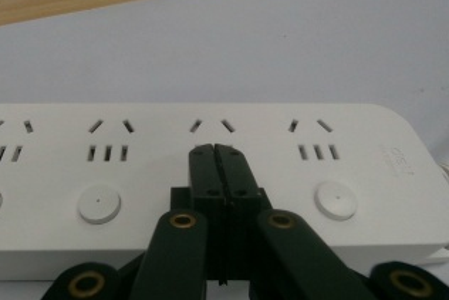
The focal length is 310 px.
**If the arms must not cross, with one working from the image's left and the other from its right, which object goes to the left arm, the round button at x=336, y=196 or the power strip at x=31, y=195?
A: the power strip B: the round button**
A

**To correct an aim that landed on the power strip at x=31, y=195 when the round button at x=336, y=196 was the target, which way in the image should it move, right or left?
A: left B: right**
B

